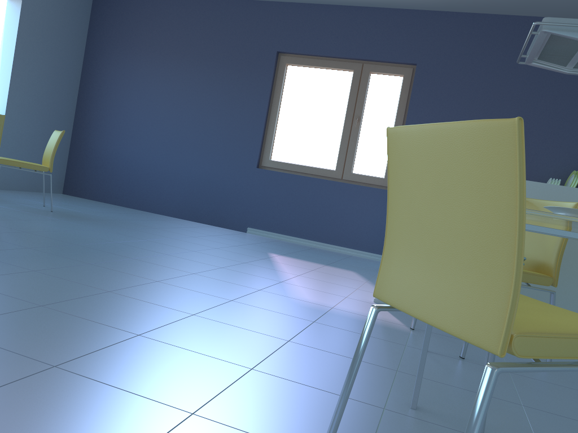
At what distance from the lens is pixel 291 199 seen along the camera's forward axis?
528cm

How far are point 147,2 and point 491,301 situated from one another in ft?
19.7

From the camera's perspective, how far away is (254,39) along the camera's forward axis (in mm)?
5423

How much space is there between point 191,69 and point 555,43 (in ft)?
12.9

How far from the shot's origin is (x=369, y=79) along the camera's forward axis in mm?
5096

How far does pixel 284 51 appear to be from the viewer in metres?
5.31

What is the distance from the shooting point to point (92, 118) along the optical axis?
605cm

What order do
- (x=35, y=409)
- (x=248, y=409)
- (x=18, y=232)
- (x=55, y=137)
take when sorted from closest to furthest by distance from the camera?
(x=35, y=409) < (x=248, y=409) < (x=18, y=232) < (x=55, y=137)

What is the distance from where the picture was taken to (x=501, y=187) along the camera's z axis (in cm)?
79

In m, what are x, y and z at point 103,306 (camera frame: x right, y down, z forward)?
(-0.67, 0.33, 1.80)

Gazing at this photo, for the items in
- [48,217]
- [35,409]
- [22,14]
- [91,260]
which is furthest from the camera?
[22,14]

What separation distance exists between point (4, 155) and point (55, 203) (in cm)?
95

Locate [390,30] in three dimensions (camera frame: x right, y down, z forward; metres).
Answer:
(1.01, -1.85, 4.98)

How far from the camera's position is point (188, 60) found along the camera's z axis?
18.6 ft

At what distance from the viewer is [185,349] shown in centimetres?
152

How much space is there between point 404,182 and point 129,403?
770 mm

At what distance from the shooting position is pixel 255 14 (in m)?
5.42

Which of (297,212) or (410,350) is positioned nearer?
(410,350)

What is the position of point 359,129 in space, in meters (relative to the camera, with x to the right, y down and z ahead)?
(0.72, -0.89, 5.12)

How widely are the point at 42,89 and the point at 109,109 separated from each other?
73cm

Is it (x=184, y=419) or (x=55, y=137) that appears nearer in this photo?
(x=184, y=419)

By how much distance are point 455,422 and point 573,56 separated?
2.40 meters

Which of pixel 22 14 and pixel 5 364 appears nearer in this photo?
pixel 5 364
